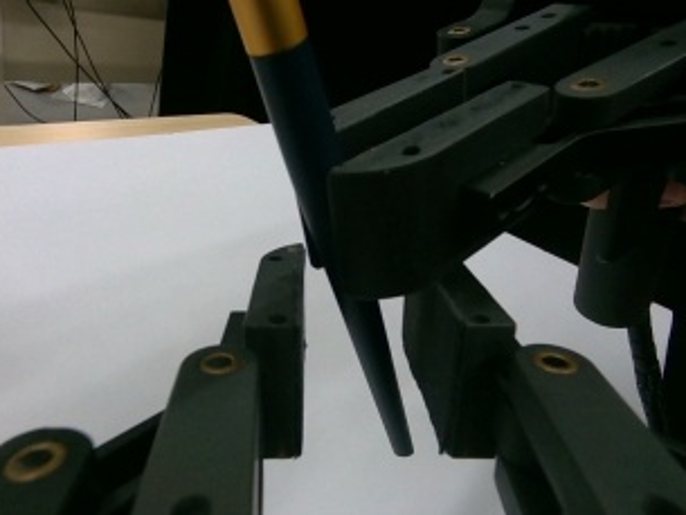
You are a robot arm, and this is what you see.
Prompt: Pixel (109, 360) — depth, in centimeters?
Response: 24.2 cm

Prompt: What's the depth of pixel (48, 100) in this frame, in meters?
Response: 2.127 m

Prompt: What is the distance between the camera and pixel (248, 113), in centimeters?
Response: 138.0 cm

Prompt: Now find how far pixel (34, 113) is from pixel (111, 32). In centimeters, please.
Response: 67.6 cm

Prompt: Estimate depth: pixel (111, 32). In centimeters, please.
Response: 155.9 cm

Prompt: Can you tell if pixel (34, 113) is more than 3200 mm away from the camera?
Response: No

